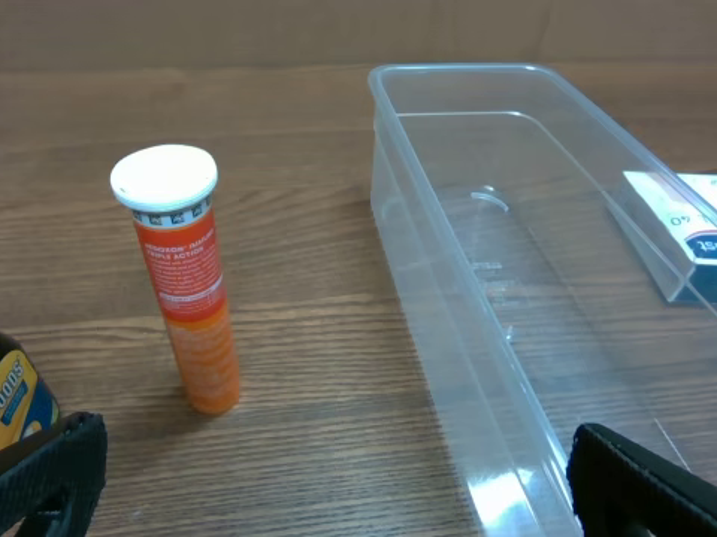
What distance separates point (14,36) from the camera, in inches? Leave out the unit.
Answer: 19.2
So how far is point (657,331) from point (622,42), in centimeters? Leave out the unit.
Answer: 51.1
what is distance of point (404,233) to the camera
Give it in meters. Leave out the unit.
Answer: 0.272
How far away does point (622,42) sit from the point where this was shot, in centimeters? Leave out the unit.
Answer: 62.7
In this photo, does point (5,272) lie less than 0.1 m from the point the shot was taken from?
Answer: no
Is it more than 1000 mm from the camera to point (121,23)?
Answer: no
